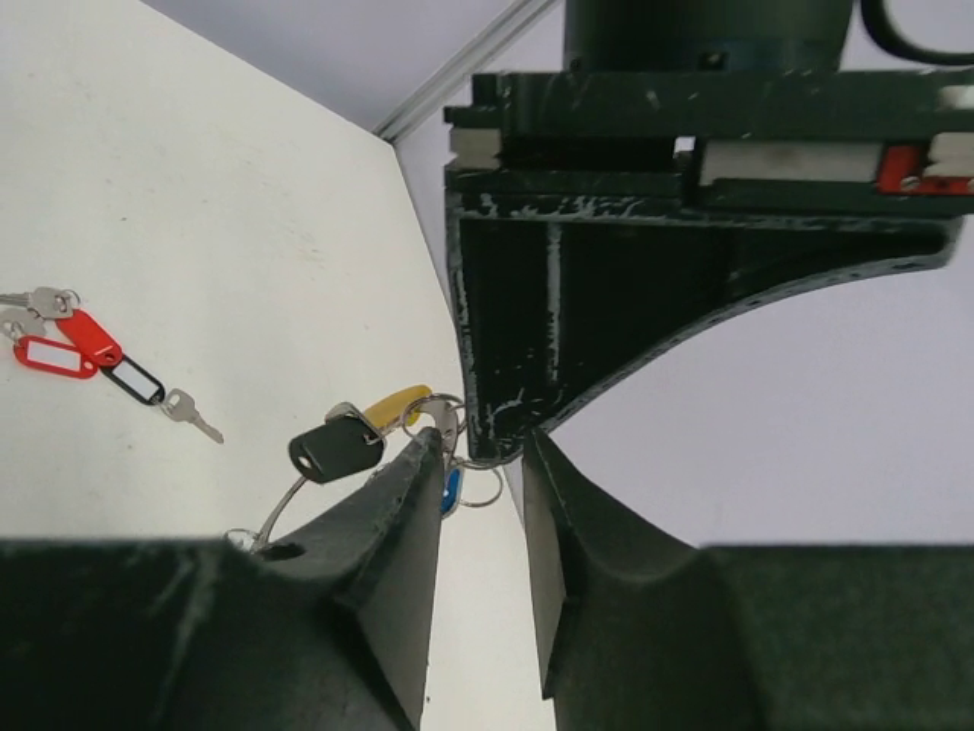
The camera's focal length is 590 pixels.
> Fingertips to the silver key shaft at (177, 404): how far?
36.5cm.
